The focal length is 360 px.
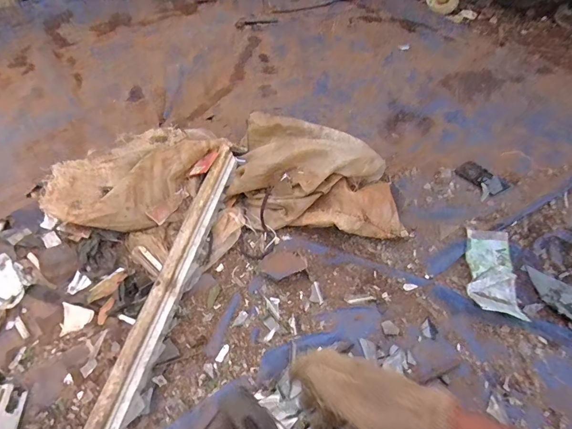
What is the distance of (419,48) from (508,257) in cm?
73.6

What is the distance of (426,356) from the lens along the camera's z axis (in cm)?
55.1

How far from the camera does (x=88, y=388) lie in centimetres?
57.2

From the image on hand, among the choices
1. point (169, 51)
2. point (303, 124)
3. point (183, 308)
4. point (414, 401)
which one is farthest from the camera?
point (169, 51)

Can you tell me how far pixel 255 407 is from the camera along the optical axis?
0.953 ft

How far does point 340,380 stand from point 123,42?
1.327 metres

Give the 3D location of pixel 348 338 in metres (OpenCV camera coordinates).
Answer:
(0.098, 0.195, 0.572)

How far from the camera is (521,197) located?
0.722 meters

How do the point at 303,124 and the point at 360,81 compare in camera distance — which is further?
the point at 360,81

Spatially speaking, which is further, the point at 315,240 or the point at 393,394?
the point at 315,240

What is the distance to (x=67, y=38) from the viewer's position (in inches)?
50.91

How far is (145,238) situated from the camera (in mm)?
708

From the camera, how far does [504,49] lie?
1055 mm

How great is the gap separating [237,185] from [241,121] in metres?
0.297

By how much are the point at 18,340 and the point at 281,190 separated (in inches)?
20.73

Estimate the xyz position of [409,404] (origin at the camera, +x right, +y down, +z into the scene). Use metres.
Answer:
(0.109, 0.169, 0.323)

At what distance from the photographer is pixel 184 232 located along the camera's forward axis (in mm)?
663

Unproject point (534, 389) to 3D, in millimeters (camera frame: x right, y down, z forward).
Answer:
(349, 246, 513)

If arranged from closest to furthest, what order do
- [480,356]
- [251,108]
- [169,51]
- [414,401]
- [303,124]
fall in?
[414,401], [480,356], [303,124], [251,108], [169,51]

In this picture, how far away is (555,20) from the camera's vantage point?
1066mm

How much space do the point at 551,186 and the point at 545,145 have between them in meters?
0.089

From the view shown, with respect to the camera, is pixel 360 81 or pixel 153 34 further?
pixel 153 34

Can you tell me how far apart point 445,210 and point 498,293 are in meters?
0.186
